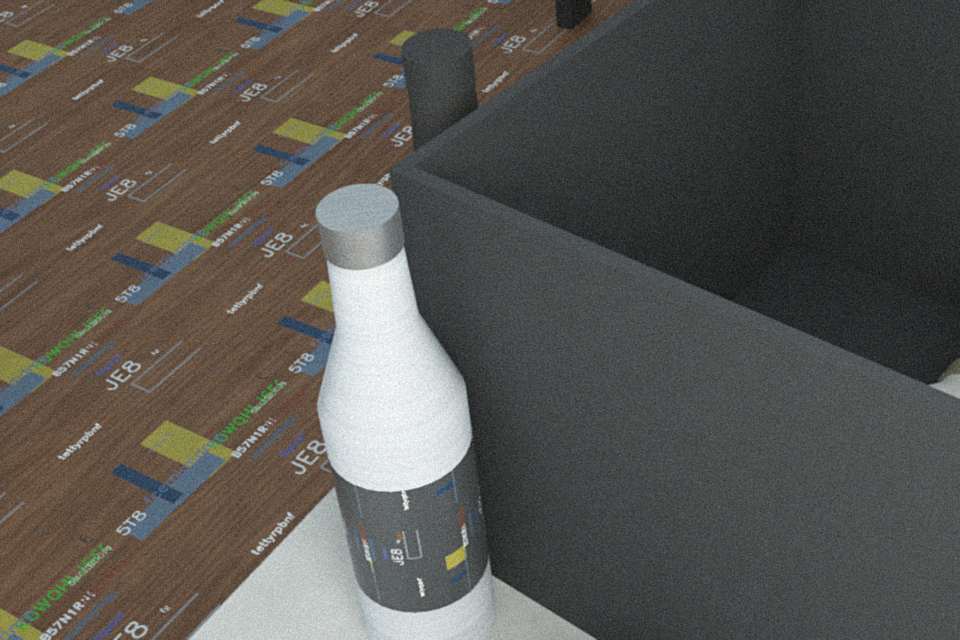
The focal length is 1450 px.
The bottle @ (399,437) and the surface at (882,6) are 14 inches apart.
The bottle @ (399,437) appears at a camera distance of 22 inches.
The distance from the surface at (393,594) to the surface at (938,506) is 10 inches.
